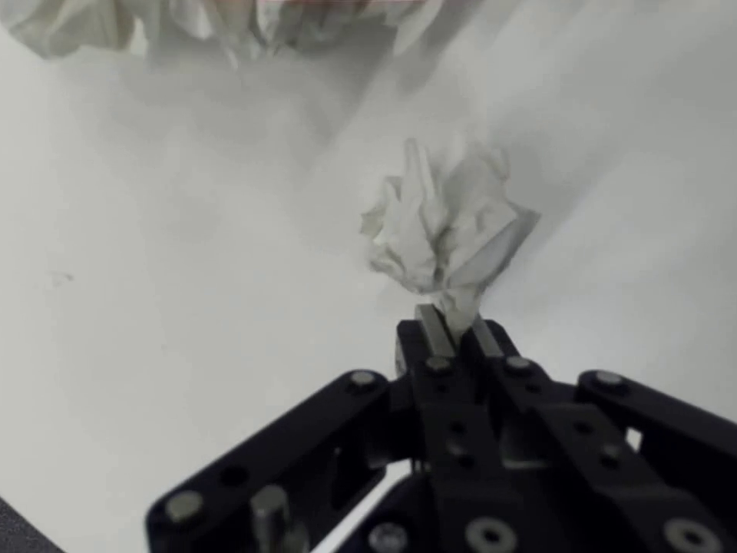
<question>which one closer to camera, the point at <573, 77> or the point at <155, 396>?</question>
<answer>point at <573, 77></answer>
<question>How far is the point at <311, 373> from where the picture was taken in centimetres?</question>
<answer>20.6</answer>
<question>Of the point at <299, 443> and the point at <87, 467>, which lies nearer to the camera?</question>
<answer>point at <299, 443></answer>
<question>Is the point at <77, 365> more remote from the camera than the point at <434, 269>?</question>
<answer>yep</answer>
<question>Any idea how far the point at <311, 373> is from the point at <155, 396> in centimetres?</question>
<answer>6.3</answer>
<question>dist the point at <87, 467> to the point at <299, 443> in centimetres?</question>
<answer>17.4</answer>
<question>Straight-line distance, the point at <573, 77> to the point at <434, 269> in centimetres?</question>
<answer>6.7</answer>
